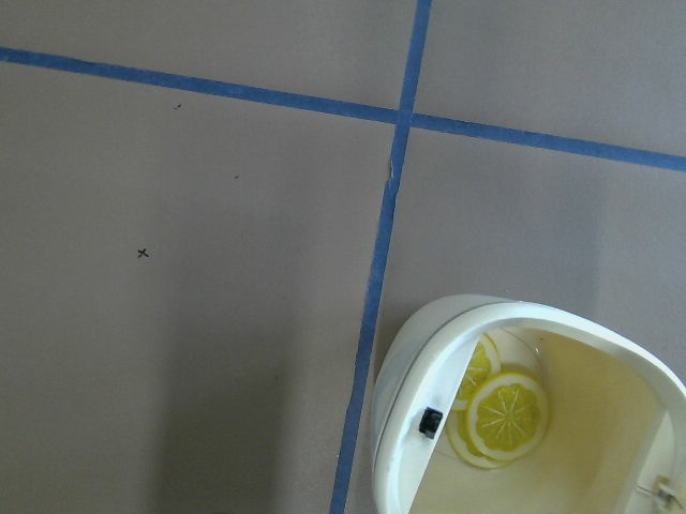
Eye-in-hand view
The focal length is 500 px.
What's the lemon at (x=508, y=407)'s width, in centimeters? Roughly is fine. 6 centimeters.
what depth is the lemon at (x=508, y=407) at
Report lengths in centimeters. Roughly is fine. 34 centimeters.
